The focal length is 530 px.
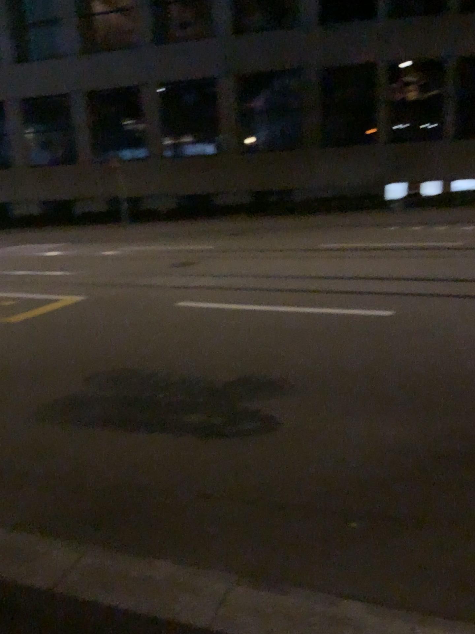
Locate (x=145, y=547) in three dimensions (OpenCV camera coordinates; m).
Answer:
(-0.44, 1.14, 2.56)

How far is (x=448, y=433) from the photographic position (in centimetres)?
339

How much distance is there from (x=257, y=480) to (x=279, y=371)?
1683mm

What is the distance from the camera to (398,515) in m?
2.68

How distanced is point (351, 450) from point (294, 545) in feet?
3.06

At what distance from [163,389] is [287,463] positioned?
1.59 meters

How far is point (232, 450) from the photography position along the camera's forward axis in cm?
343

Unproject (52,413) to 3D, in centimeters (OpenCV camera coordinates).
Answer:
(-145, 81, 418)

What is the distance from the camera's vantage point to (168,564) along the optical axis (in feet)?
7.81

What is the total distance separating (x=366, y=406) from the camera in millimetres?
3893

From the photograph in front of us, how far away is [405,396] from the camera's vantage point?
3990mm

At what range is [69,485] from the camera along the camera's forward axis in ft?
10.4

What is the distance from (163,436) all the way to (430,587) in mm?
2007

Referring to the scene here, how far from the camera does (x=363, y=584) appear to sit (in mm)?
2240

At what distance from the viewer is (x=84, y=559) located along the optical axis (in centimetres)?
243

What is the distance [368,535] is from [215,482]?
93cm

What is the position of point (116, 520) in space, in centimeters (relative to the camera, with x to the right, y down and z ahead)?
(-63, 110, 280)
